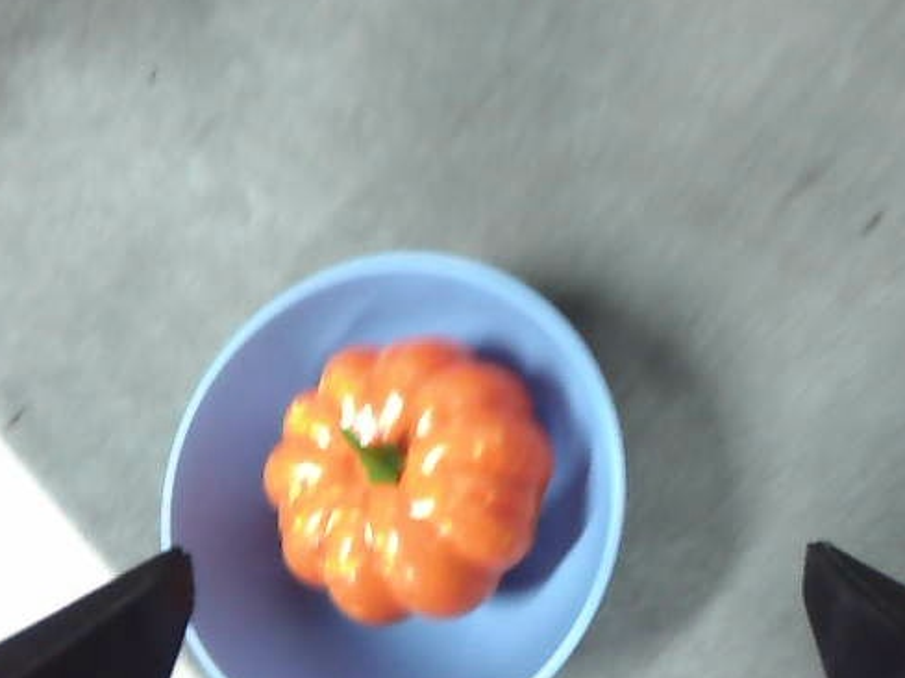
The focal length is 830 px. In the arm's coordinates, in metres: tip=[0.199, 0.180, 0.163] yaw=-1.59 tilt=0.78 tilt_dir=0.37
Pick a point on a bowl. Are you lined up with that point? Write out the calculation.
Bowl: pixel (224, 551)
Spot straight below the gripper: (660, 620)
Error right in the picture ≈ -0.121 m
Error up in the picture ≈ 0.019 m
Picture right, in the arm's axes = (cos(yaw), sin(yaw)) = (cos(-1.59), sin(-1.59)) = (-0.019, -1.000)
Picture up, in the arm's axes = (-sin(yaw), cos(yaw)) = (1.000, -0.019)
Move = error right × picture right + error up × picture up = -0.121 × (-0.019, -1.000) + 0.019 × (1.000, -0.019) = (0.021, 0.121) m
New position = tip + move = (0.199, 0.180) + (0.021, 0.121) = (0.220, 0.301) m
Distance to move = √(0.021² + 0.121²) = 0.123 m
Lined up (within 0.02 m)? 0.123 ≥ 0.02, so no
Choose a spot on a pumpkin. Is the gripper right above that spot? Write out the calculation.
Pumpkin: pixel (409, 475)
Spot straight below the gripper: (660, 620)
Error right in the picture ≈ -0.053 m
Error up in the picture ≈ 0.034 m
Picture right, in the arm's axes = (cos(yaw), sin(yaw)) = (cos(-1.59), sin(-1.59)) = (-0.019, -1.000)
Picture up, in the arm's axes = (-sin(yaw), cos(yaw)) = (1.000, -0.019)
Move = error right × picture right + error up × picture up = -0.053 × (-0.019, -1.000) + 0.034 × (1.000, -0.019) = (0.035, 0.052) m
New position = tip + move = (0.199, 0.180) + (0.035, 0.052) = (0.234, 0.232) m
Distance to move = √(0.035² + 0.052²) = 0.063 m
Lined up (within 0.02 m)? 0.063 ≥ 0.02, so no
